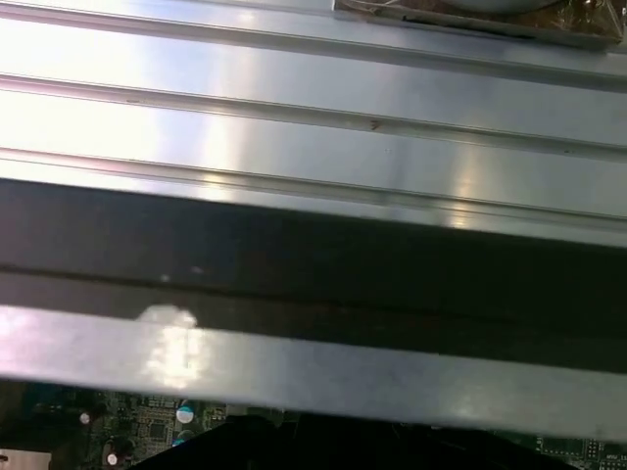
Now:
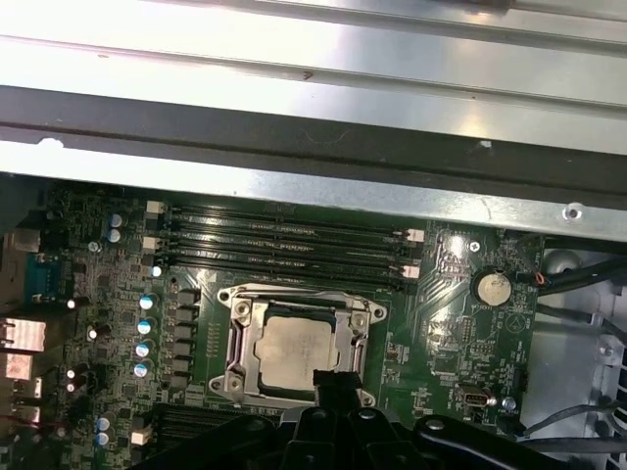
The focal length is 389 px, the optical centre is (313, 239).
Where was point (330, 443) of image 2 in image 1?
on the gripper
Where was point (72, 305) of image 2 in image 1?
[85, 421]
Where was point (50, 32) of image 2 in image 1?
[70, 75]
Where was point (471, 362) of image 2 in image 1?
out of view
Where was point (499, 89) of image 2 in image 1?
[597, 141]
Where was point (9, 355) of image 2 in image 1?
out of view
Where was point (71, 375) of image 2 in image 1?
out of view
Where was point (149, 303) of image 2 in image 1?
[188, 414]
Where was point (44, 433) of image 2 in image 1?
out of view
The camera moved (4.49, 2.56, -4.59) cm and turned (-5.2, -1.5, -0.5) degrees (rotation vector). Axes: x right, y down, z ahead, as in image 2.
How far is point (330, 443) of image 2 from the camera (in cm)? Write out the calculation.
In image 1: it moves with the camera, so can't triangulate
Estimated depth ≈ 9.7 cm
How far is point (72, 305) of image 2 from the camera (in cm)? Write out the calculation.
In image 1: (85, 421)
Lens distortion: small
With the camera's turn undone = (85, 421) rotated by (5.2, 1.5, 0.5) degrees = (105, 376)
Disparity in y = 376 − 305 = 71 px
Pixels from centre = 376 − 239 = 137 px
Depth = (focal length × move down − pixels from centre × move ahead) / disparity = (389 × 2.56 − 137 × (-4.59)) / 71 = (995.84 − (-628.83)) / 71 = 1624.67 / 71 = 22.9 cm
